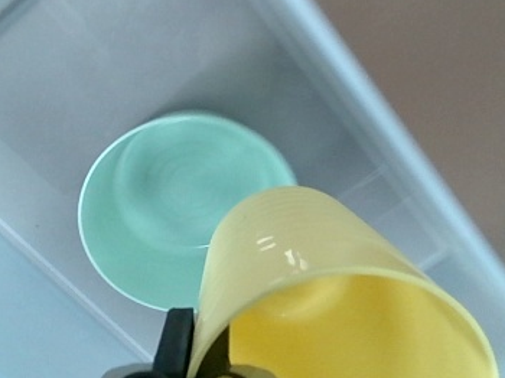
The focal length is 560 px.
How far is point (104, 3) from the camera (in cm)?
31.4
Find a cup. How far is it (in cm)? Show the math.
Position in the image: (159, 189)
Endpoints: (108, 280), (234, 123)
Apparent size = sqrt((234 - 108)^2 + (280 - 123)^2) = 201 px
Physical size: about 11.9 cm
Distance from the camera = focal length * physical size / apparent size = 560 * 11.9 / 201 = 33.2 cm
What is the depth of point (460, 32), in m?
0.330
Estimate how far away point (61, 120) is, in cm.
33.7
